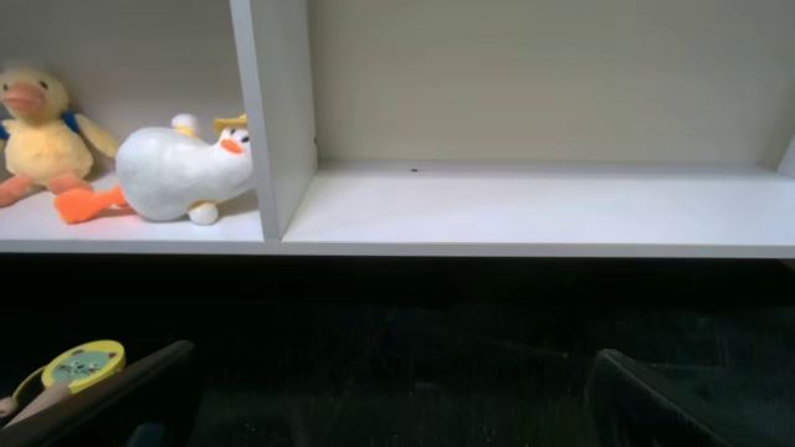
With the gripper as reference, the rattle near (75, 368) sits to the left.
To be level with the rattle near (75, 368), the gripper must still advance 5.2 inches.
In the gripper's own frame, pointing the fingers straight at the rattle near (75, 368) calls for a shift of 9.3 inches to the left and 6.1 inches down.
